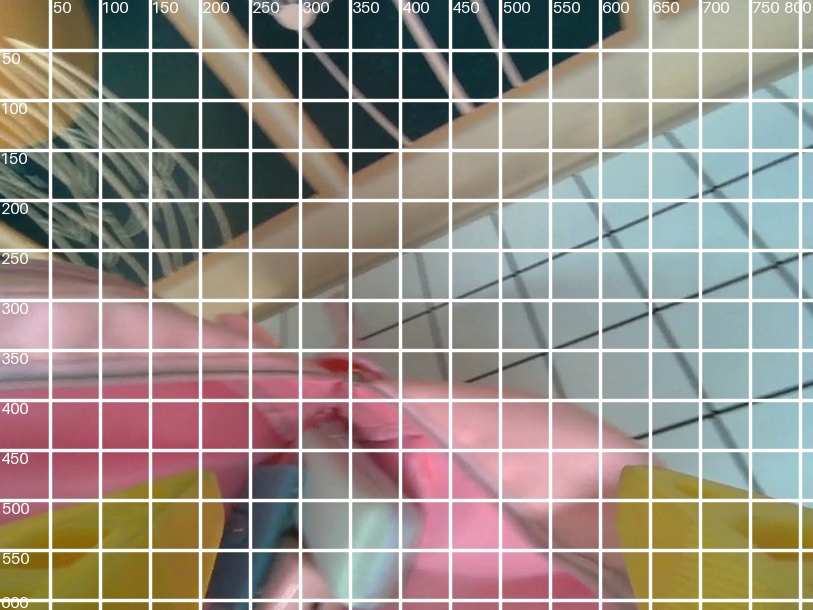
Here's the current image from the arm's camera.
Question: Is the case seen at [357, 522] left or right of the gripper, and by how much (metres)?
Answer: left by 0.03 m

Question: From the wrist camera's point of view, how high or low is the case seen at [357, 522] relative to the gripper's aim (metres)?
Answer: down by 0.18 m

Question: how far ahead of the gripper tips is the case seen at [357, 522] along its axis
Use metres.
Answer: 0.15 m

